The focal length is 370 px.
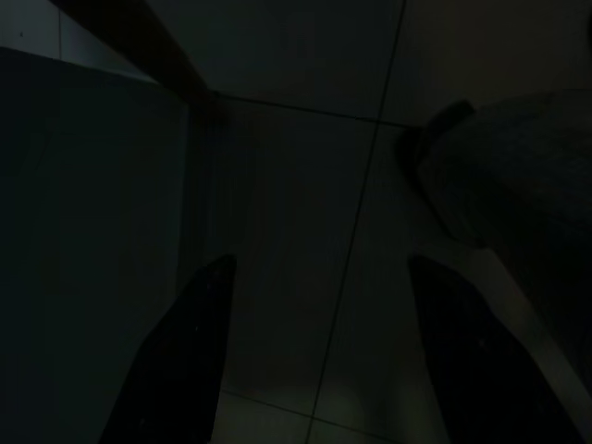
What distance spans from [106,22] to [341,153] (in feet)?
1.296

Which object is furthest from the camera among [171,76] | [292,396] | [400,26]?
[292,396]

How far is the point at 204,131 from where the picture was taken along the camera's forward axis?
0.591 m

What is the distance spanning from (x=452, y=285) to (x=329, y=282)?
22.60 inches

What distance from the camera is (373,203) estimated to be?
0.604 meters

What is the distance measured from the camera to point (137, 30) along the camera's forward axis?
288 mm

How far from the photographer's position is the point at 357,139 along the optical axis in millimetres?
584

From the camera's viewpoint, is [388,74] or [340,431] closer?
[388,74]

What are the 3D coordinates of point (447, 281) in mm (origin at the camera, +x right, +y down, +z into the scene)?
(36, 14, 87)

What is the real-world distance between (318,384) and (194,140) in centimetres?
50.6

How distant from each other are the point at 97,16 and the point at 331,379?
2.187ft

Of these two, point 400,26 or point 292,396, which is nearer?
point 400,26

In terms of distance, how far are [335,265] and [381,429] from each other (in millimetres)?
353

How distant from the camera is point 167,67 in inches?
14.19

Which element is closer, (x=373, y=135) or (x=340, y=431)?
(x=373, y=135)

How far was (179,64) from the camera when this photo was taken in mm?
377

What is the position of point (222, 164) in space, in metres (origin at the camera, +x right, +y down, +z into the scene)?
(-0.126, -0.100, 0.627)

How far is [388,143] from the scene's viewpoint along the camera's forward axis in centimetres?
57.8

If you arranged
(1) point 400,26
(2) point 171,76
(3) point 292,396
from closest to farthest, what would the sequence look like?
(2) point 171,76
(1) point 400,26
(3) point 292,396

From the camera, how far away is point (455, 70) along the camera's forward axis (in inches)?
21.15

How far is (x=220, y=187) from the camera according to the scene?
0.639m

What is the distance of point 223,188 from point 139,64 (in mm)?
317

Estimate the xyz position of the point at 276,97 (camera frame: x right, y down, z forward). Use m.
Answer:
(-0.033, -0.201, 0.588)
